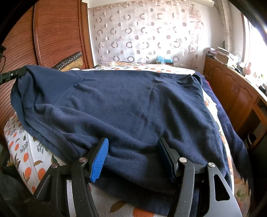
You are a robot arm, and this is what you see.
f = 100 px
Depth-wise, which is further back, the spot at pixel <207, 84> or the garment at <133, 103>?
The spot at pixel <207, 84>
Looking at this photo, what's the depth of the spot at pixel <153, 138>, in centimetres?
Roughly 12.0 centimetres
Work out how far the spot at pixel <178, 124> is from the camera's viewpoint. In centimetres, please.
Roughly 12.5 centimetres
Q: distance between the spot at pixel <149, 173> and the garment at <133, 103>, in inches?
Roughly 4.5 inches
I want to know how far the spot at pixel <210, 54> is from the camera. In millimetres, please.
Roughly 1331 millimetres
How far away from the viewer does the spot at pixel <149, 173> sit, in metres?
Roughly 0.086 metres
